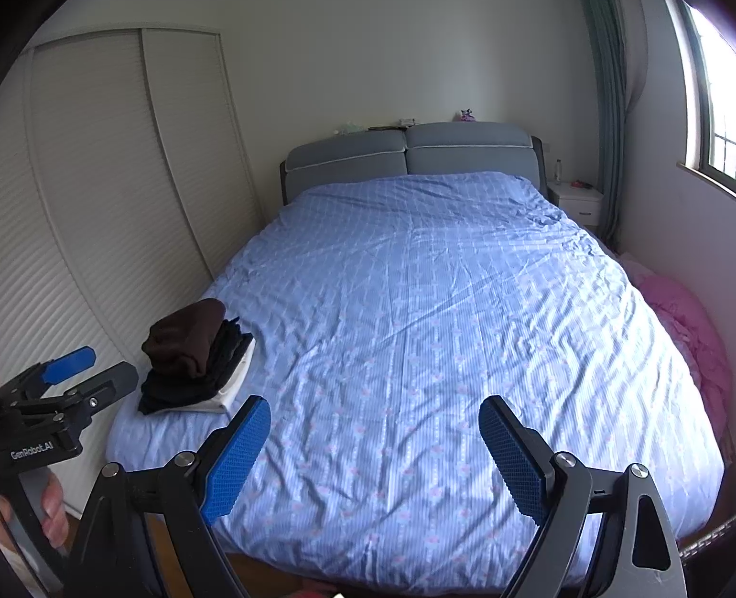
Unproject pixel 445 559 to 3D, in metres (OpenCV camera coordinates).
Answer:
(0.120, 0.407, 0.315)

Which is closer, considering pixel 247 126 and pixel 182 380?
pixel 182 380

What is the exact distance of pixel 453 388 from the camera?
0.589m

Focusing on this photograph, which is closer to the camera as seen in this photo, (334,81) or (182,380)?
(182,380)

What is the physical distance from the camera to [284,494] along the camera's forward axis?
459 millimetres

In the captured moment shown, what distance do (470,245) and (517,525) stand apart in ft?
3.117

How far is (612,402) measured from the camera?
44.1cm

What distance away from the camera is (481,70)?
1.591 meters

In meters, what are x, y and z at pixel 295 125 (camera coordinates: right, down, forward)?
(-0.610, -1.466, 2.111)

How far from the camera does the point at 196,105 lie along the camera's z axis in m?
1.595

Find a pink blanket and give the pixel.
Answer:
[690, 330]

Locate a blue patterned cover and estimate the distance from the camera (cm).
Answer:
[442, 320], 76.4 cm

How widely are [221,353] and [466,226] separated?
3.491 ft

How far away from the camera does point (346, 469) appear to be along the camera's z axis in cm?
48.6

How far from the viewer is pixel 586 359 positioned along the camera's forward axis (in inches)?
21.68

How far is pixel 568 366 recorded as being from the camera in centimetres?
55.4

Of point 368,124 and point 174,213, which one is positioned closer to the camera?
point 174,213

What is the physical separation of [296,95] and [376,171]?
103.0 centimetres

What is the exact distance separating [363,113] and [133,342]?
224.2 centimetres
